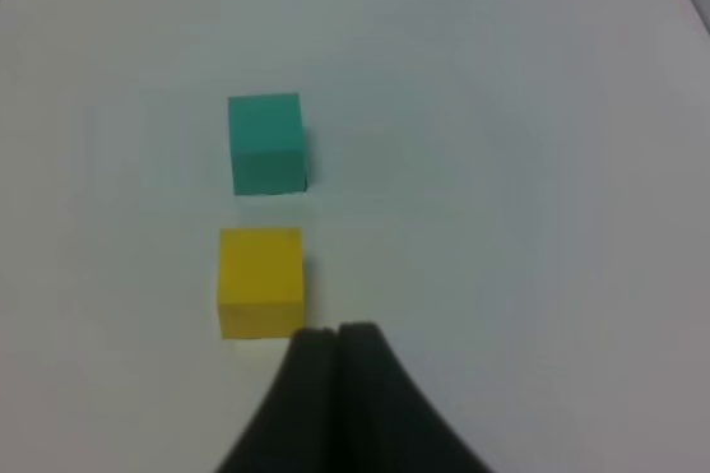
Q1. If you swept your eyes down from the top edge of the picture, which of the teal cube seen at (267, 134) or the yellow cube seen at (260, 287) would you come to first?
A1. The teal cube

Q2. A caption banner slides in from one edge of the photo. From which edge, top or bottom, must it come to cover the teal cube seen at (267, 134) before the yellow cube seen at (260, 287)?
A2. Top

